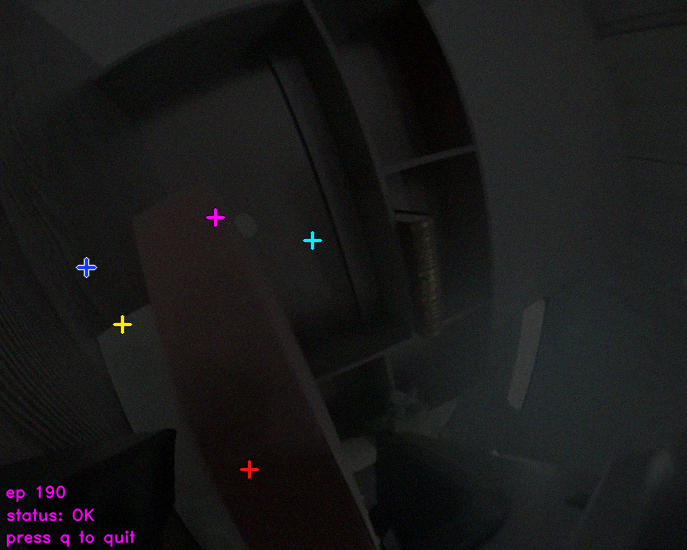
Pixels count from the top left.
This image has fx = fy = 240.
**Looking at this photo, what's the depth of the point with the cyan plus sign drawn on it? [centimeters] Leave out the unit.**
49.5

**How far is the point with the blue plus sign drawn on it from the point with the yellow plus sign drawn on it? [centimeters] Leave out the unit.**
7.0

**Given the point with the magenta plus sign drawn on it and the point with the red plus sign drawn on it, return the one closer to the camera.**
point with the red plus sign drawn on it

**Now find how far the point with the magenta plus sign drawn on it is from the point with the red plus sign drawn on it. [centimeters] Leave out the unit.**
12.6

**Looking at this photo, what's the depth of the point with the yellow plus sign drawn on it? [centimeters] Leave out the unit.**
10.4

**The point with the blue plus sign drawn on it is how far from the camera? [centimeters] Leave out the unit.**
11.8

